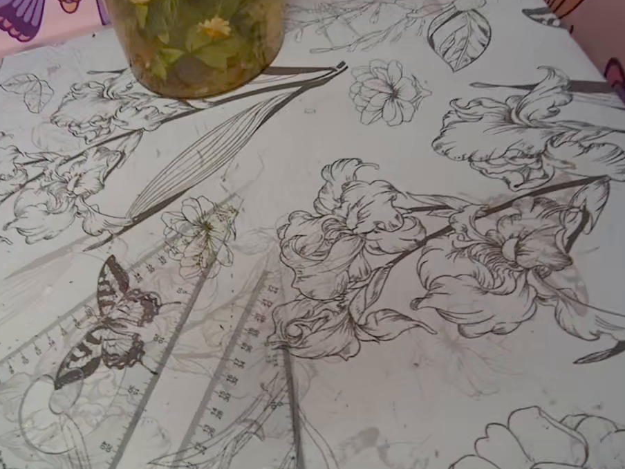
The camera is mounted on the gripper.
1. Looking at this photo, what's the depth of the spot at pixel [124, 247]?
Around 12 in.
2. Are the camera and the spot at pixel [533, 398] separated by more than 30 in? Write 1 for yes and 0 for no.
0
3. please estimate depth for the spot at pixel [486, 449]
Around 10 in.
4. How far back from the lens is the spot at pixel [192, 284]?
Around 12 in.
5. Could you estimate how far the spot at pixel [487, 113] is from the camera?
Around 15 in.
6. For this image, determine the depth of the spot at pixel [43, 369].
Around 10 in.
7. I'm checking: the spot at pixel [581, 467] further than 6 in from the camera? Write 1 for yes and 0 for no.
1
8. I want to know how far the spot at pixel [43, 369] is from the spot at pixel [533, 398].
Around 11 in.
